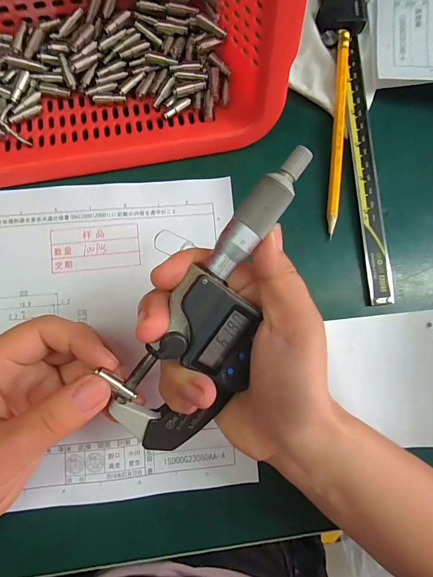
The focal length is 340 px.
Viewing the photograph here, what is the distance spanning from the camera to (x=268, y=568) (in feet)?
1.000

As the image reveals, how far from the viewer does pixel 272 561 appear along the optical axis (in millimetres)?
310

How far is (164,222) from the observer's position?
243mm

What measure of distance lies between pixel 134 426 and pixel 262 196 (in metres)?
0.129

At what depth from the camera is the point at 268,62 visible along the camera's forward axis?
200 millimetres

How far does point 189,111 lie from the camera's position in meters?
0.240

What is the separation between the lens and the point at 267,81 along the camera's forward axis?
209mm

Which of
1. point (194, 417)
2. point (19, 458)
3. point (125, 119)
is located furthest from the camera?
point (125, 119)

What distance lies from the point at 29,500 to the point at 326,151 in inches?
12.05

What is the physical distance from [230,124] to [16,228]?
0.167 m

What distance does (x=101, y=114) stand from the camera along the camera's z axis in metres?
0.239

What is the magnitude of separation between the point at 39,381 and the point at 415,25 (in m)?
0.353

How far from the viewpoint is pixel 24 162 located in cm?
23.0

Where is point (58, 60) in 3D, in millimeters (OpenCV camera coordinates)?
(-111, -160, 236)

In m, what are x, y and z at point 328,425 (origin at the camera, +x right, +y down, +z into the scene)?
(0.051, 0.063, 0.154)

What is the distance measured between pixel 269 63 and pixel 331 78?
0.255ft

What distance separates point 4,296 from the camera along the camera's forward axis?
0.230 metres

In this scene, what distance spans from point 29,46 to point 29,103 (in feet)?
0.119

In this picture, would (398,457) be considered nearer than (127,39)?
Yes

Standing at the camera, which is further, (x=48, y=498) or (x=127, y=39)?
(x=127, y=39)

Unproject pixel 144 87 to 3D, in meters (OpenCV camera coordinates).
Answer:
(-0.051, -0.142, 0.238)

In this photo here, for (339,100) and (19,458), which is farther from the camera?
(339,100)

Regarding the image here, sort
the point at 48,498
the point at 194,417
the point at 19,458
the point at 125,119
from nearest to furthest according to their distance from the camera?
the point at 19,458, the point at 194,417, the point at 48,498, the point at 125,119
